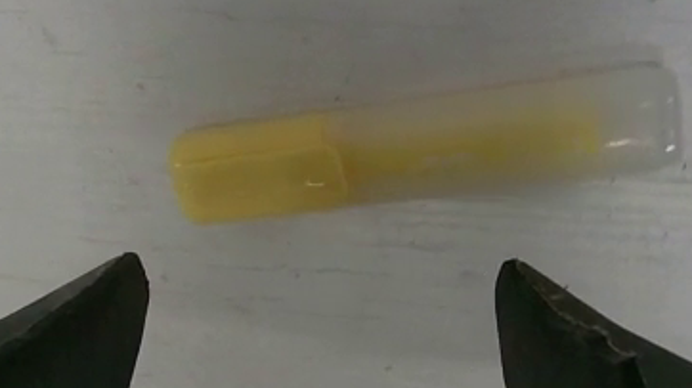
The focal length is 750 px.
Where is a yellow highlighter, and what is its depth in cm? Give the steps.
Position in the image: (593, 125)
Edges: (175, 184), (680, 111)
Span in the image = √((680 - 175)² + (184 - 111)²) = 510 px
Actual span ≈ 11.9 cm
Depth = focal length · actual span / span in the image = 750 · 11.9 / 510 = 17.5 cm
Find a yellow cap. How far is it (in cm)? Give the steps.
Position in the image: (237, 172)
Edges: (253, 123), (264, 214)
Span in the image = √((264 - 253)² + (214 - 123)²) = 92 px
Actual span ≈ 2.2 cm
Depth = focal length · actual span / span in the image = 750 · 2.2 / 92 = 17.9 cm
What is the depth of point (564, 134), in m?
0.168
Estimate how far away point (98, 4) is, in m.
0.181
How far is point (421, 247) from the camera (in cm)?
19.2
